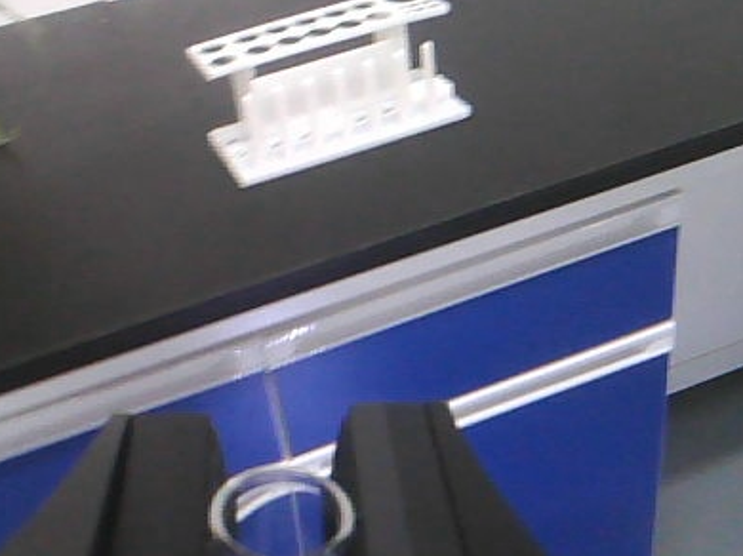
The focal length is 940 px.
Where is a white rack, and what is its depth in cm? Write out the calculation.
Pixel: (330, 107)
Edges: (311, 11), (352, 154)
Apparent size = sqrt((352 - 311)^2 + (154 - 11)^2) = 149 px
True size: about 13.1 cm
Distance from the camera = focal length * true size / apparent size = 940 * 13.1 / 149 = 82.6 cm
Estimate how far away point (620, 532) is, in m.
1.038
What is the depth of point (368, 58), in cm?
80.6
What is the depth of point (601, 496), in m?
0.991
